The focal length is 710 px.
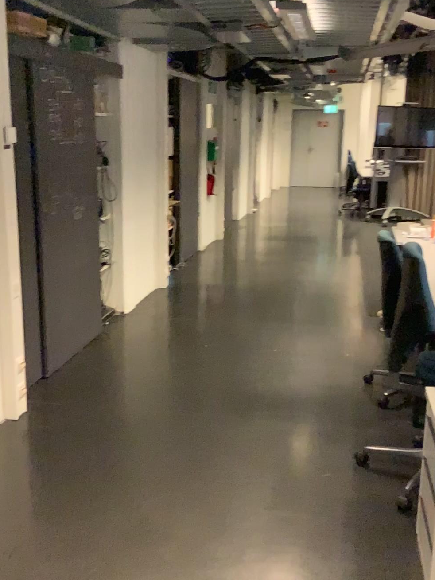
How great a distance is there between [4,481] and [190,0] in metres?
2.45

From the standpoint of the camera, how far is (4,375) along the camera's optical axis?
3670mm

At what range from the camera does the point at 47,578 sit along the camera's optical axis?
242 cm

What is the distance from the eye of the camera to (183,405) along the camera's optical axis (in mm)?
3977

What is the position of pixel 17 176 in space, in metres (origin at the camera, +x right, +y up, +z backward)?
(-1.03, 0.58, -3.60)

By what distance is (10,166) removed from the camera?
3492mm

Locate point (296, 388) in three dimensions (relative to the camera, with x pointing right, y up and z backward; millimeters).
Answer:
(474, -595, -4249)

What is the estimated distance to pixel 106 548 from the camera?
260 cm

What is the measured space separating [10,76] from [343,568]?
271cm

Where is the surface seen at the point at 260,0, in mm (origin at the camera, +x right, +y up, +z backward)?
(210, 1433, -3499)

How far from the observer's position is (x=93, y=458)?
131 inches

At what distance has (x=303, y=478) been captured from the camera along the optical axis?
10.4ft

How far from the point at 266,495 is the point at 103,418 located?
3.73 feet

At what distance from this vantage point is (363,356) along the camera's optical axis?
16.0ft

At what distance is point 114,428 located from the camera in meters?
3.66
